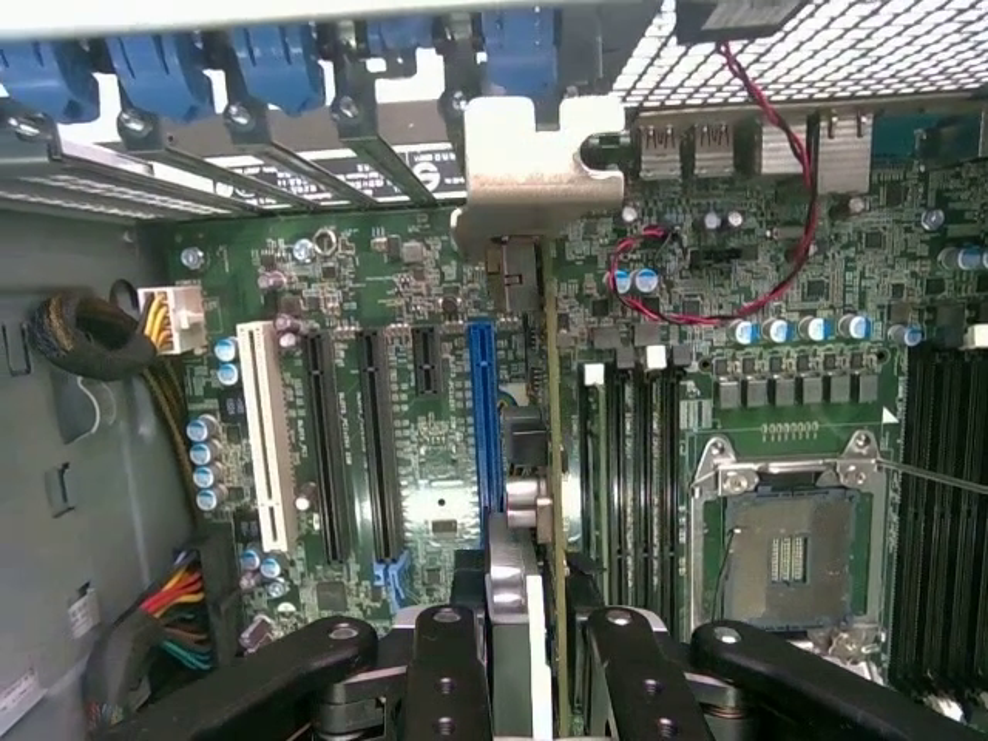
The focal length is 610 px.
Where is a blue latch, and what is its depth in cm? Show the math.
Position in the image: (295, 60)
Opposite edges: (243, 77), (316, 59)
Size in the image = √((316 − 243)² + (77 − 59)²) = 75 px
Actual size ≈ 1.2 cm
Depth = focal length × actual size ÷ size in the image = 610 × 1.2 ÷ 75 = 9.8 cm
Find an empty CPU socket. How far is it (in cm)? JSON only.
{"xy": [789, 554], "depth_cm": 23.9}
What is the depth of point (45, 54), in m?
0.098
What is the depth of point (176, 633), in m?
0.207
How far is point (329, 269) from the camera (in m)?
0.223
